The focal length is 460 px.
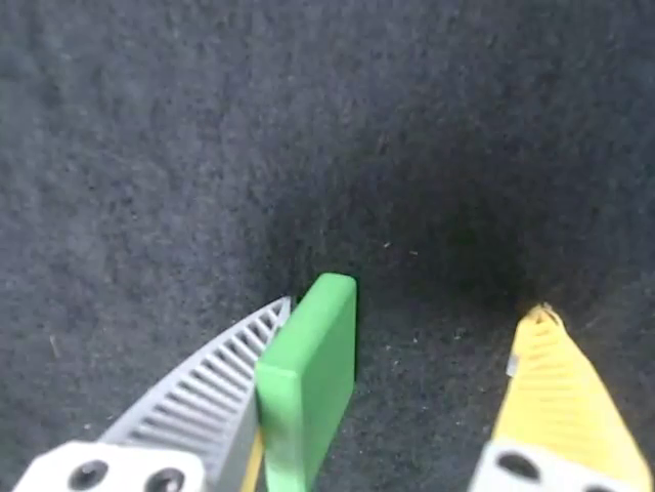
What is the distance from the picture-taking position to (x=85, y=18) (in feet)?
0.282

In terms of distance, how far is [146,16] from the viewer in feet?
0.280

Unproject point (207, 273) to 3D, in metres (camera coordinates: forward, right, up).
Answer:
(0.109, -0.025, -0.008)

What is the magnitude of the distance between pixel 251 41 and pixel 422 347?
0.080 meters

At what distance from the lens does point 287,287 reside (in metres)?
0.111

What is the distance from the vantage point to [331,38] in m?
0.088

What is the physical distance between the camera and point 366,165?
0.098 meters

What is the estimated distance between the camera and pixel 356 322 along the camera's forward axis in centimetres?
11.4

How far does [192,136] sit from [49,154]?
1.18 inches

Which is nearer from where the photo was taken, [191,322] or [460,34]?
[460,34]

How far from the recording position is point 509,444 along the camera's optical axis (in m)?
0.075

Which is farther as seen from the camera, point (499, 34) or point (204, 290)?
point (204, 290)

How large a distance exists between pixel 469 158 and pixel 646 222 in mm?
40

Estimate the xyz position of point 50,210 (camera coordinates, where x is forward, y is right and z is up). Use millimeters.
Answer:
(101, -58, 6)

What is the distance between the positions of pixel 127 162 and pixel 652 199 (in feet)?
0.358

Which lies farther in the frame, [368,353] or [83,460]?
[368,353]

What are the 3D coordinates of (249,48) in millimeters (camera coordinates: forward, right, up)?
(88, -13, 36)

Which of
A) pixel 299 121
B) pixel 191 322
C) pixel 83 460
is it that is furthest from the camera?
pixel 191 322

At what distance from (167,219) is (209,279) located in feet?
0.056

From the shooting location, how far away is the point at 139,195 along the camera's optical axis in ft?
0.329

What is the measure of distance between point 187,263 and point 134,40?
4.7 cm

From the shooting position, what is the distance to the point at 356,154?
9.7 cm

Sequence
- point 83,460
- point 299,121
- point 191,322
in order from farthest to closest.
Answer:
point 191,322, point 299,121, point 83,460
